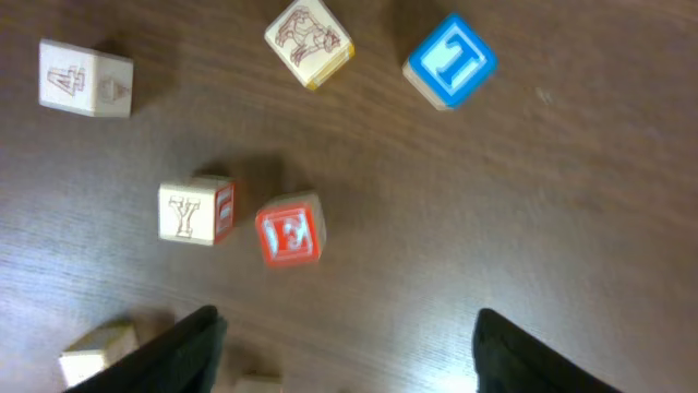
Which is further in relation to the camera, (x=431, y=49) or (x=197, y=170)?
(x=197, y=170)

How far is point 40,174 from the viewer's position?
220 mm

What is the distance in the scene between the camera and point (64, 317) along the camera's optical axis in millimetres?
242

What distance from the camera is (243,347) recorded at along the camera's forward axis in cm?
23.7

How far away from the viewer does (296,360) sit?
0.775 ft

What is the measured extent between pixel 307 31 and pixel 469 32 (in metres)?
0.074

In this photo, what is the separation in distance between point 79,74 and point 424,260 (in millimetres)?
211

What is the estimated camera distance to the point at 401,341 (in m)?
0.228

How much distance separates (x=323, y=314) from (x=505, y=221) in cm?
12.6

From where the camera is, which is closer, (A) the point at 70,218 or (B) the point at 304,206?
(B) the point at 304,206

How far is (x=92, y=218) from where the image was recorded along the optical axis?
0.736 feet

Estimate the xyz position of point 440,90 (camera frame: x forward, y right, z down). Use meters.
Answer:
(0.165, 0.044, -0.049)

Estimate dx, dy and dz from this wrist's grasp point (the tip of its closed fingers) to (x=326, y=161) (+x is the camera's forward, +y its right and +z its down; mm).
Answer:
(111, -11, -55)

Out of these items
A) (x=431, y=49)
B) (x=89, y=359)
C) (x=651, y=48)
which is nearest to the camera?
(x=431, y=49)

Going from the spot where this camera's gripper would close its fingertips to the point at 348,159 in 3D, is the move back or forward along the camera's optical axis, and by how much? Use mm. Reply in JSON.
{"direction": "forward", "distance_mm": 111}

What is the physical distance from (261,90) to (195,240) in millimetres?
91

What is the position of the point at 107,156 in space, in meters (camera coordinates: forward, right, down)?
(0.215, -0.146, -0.024)

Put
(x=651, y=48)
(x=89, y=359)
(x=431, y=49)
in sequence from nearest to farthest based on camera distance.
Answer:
(x=431, y=49), (x=651, y=48), (x=89, y=359)

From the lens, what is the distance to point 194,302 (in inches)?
9.14

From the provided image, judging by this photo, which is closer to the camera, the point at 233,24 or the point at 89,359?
the point at 233,24

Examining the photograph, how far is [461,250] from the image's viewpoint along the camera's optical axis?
8.36 inches

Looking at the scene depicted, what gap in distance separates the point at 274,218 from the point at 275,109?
6.4 centimetres

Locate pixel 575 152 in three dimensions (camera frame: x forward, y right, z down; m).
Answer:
(0.196, 0.128, -0.024)

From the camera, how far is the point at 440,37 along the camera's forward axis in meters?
0.160

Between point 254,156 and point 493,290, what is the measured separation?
166mm

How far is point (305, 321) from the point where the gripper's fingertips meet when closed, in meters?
0.145

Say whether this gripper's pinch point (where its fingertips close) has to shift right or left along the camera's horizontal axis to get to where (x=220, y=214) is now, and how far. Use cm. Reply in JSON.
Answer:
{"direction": "left", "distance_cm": 6.9}
